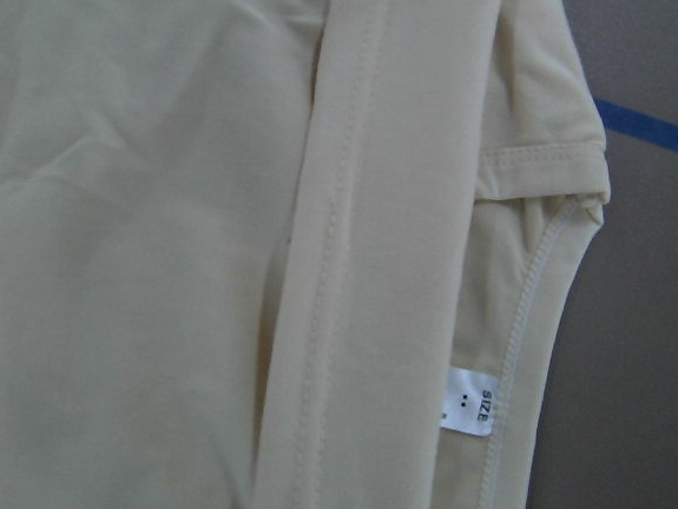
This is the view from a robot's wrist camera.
Depth estimate for the point at 397,278, please. approx. 0.18 m
what is distance of the point at 10,335 to the camera approx. 0.17 m
Say the depth of the point at 373,153. approx. 0.18 m
Is the point at 293,304 further back in the scene than the point at 643,262? nope
From the camera, how far is the point at 314,165? approx. 0.18 m
Let me know the depth of the point at 482,171. approx. 0.19 m
How distant is the point at 373,153 from the point at 293,304? approx. 0.06 m
